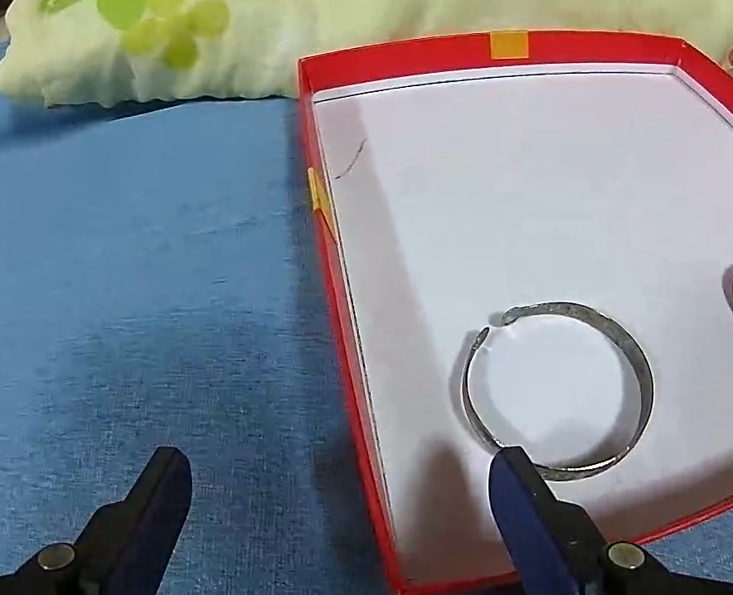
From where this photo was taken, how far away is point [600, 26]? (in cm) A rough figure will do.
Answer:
28 centimetres.
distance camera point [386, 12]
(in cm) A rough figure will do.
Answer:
27 centimetres.
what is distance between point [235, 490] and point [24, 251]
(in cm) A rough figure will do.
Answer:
18 centimetres.
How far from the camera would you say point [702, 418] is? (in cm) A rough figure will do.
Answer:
14 centimetres.
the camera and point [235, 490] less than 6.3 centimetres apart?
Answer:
No.
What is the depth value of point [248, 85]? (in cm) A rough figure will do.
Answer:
29 centimetres.
